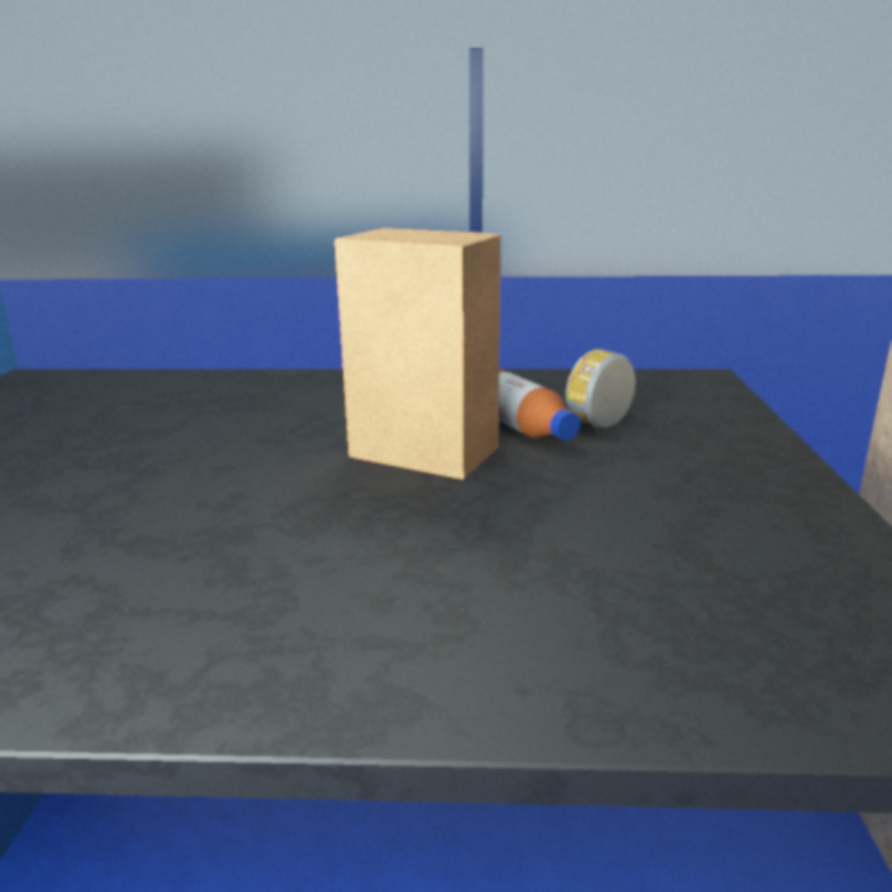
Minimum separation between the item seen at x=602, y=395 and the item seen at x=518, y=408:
0.8 centimeters
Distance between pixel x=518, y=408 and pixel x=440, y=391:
13.2 centimeters
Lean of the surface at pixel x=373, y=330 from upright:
0°
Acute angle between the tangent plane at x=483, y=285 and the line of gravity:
0°
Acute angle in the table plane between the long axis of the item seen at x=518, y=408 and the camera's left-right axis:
58°
